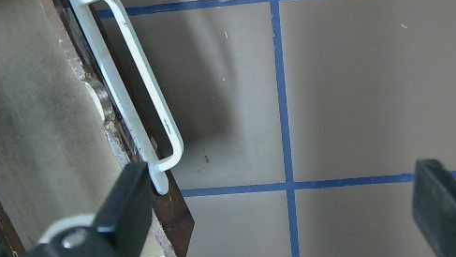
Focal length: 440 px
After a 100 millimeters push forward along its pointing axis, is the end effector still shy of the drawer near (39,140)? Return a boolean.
true
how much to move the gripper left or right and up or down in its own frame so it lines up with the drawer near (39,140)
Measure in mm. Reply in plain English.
You'd move 220 millimeters left and 88 millimeters down.
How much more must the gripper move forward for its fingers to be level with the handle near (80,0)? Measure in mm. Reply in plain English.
The handle near (80,0) is 213 millimeters ahead.
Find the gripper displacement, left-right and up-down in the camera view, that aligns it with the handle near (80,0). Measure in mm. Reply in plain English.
It needs 156 millimeters left and 47 millimeters up.
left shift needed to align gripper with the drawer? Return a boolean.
true
